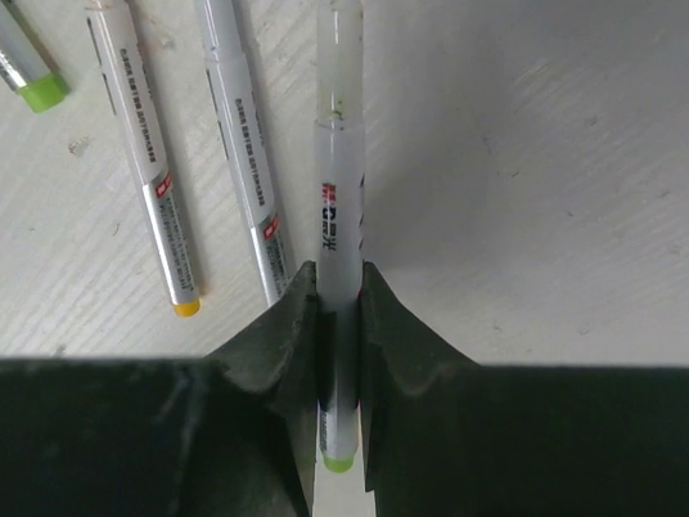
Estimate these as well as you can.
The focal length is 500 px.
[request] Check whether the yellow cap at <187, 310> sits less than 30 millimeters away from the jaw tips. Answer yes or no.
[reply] No.
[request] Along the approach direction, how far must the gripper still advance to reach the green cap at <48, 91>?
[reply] Roughly 27 millimeters.
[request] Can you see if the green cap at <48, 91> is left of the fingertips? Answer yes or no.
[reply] Yes.
